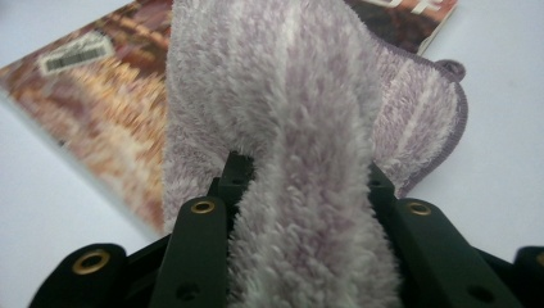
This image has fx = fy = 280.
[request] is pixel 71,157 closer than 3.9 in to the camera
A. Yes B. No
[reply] B
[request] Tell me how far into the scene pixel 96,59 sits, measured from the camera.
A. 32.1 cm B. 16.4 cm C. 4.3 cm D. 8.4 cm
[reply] B
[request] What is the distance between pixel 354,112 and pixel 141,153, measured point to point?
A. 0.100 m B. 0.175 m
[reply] A
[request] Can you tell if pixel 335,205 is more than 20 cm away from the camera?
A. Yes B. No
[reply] B
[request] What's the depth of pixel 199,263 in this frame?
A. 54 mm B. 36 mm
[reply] A
